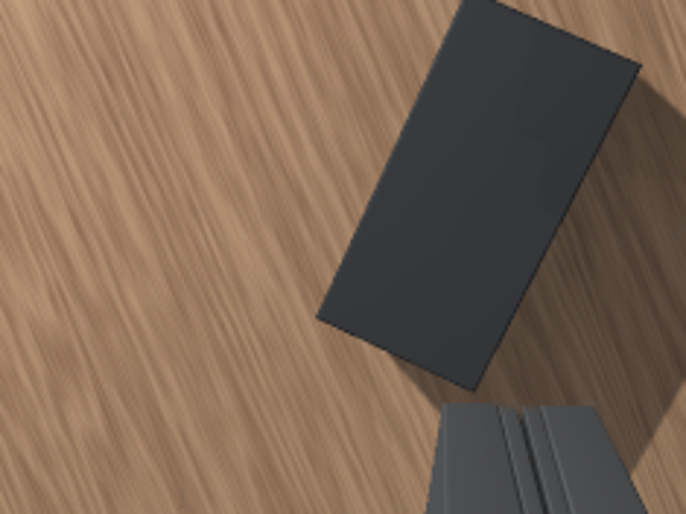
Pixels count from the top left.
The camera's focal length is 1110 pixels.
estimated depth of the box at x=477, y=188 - 26 centimeters.
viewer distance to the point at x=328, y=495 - 32 centimeters.
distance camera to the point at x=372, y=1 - 29 centimeters.
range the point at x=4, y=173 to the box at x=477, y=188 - 14 centimeters.
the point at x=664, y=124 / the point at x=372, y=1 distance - 8 centimeters.
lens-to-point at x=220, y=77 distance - 30 centimeters.
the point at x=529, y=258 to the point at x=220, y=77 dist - 10 centimeters.
